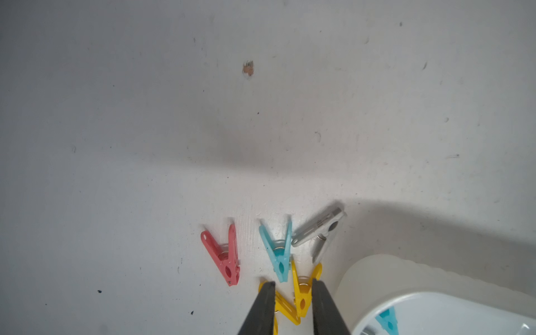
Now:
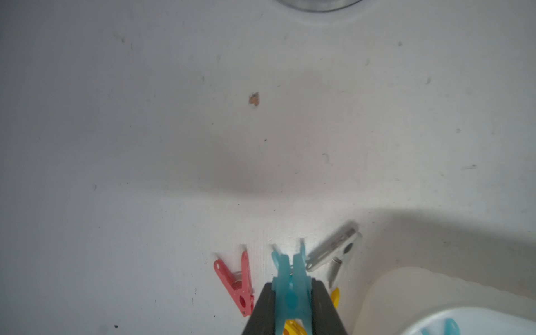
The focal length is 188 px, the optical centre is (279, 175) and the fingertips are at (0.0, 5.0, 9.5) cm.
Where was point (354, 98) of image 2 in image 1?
[350, 77]
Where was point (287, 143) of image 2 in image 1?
[280, 118]
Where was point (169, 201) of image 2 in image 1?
[155, 170]
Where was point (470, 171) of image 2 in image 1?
[453, 160]
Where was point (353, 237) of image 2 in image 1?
[338, 216]
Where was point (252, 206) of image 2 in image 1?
[242, 180]
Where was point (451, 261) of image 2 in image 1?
[426, 244]
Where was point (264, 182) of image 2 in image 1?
[254, 157]
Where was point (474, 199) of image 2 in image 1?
[454, 188]
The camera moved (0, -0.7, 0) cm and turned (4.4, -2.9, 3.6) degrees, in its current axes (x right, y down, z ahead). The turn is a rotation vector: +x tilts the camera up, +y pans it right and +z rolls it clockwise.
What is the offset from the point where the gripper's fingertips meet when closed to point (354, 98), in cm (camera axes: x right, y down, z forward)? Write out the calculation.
Match in image 1: (350, 77)
Lens distortion: small
Without the rotation = (350, 77) rotated by (-4.4, 2.9, -3.6) degrees = (352, 89)
Disparity in y = 89 − 98 = -9 px, too small to triangulate
Depth ≈ 16.2 cm
Right of the camera ≈ 6.5 cm
Down from the camera ≈ -6.2 cm
From the fingertips = (right, down, depth) − fingertips = (6.5, -6.2, 16.2) − (0.0, 5.0, 9.5) = (6.5, -11.2, 6.7) cm
If I closed now, would that point be between the fingertips? no
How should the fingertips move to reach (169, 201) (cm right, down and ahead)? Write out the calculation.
Match in image 1: (155, 170)
Lens distortion: small
Without the rotation = (155, 170) rotated by (-4.4, 2.9, -3.6) degrees = (168, 192)
Disparity in y = 192 − 201 = -9 px, too small to triangulate
Depth ≈ 17.6 cm
Right of the camera ≈ -10.4 cm
Down from the camera ≈ 2.3 cm
From the fingertips = (right, down, depth) − fingertips = (-10.4, 2.3, 17.6) − (0.0, 5.0, 9.5) = (-10.4, -2.7, 8.1) cm
If I closed now, would that point be between the fingertips? no
